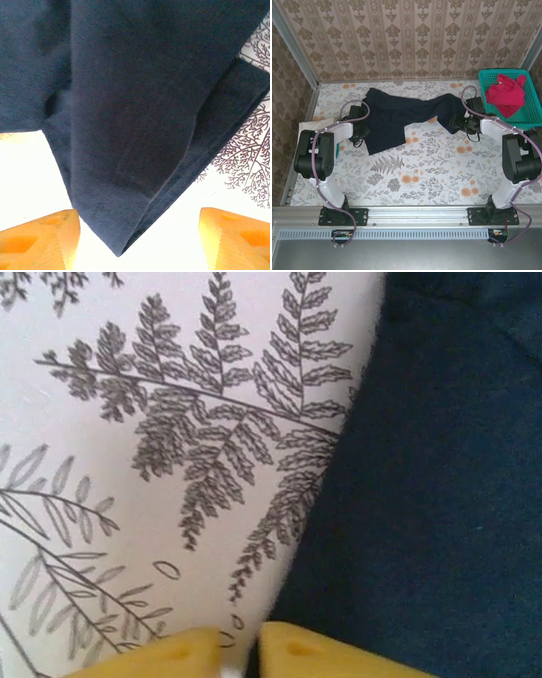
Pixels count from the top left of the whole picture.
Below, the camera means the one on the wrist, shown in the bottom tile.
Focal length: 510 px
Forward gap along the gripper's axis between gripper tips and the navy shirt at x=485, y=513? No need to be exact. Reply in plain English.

Projected onto the approach axis, the distance from the fingertips to the navy shirt at x=485, y=513 comes to 13 millimeters.

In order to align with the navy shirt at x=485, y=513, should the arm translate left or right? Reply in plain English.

With the gripper as reference, the navy shirt at x=485, y=513 sits to the right.

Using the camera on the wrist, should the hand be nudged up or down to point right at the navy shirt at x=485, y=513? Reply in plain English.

To aim directly at the navy shirt at x=485, y=513, the end effector must shift, in its own camera frame, up.

